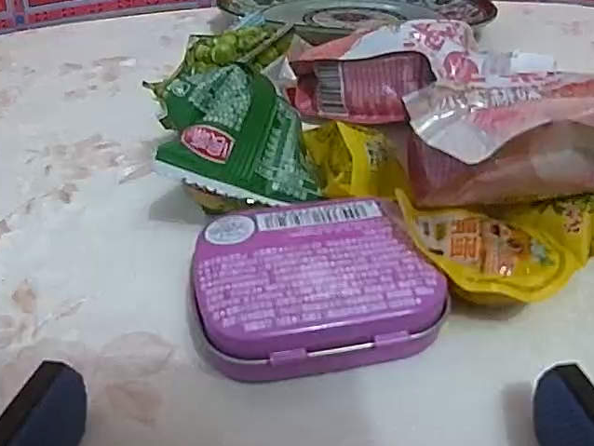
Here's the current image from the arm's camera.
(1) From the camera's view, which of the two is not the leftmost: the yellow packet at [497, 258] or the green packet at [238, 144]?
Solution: the yellow packet
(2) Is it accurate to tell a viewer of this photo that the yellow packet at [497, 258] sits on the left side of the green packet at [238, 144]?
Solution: no
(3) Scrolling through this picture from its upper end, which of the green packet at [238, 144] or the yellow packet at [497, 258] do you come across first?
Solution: the green packet
